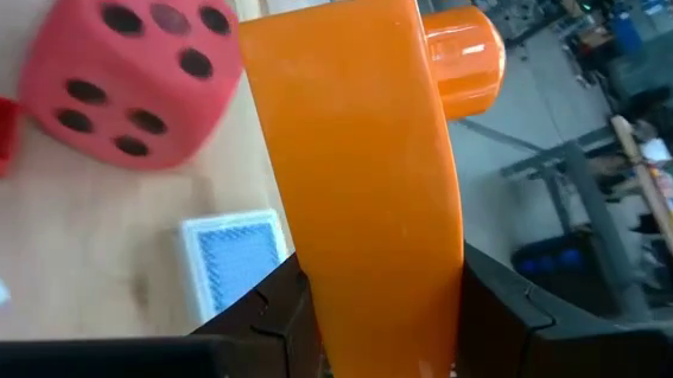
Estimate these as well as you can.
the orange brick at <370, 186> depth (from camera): 7.9 cm
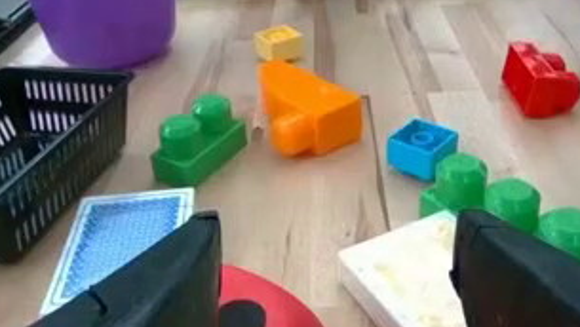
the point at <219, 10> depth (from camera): 67.3 cm
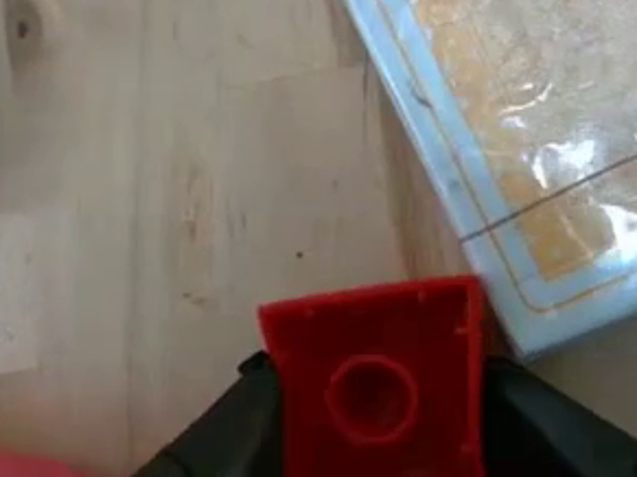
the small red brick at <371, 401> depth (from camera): 9.8 cm
